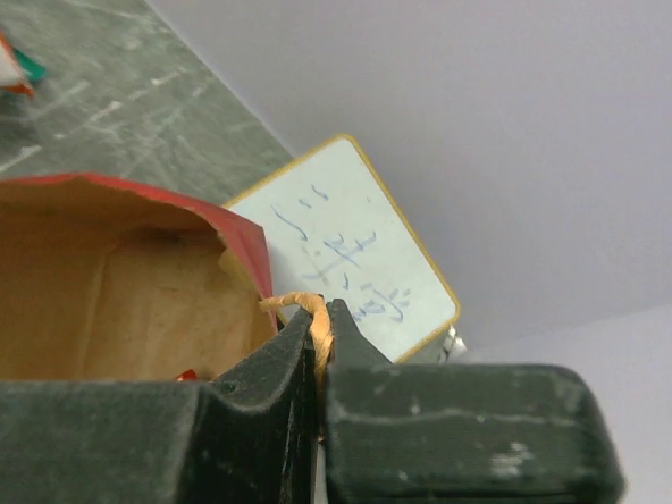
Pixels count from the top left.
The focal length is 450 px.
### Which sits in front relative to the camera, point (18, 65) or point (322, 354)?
point (322, 354)

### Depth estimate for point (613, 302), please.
roughly 594 mm

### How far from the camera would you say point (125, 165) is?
roughly 546 mm

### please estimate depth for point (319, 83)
roughly 616 mm

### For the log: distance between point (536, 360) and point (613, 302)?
roughly 136 mm

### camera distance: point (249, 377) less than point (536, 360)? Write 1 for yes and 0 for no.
1

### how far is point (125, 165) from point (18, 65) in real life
roughly 141 mm

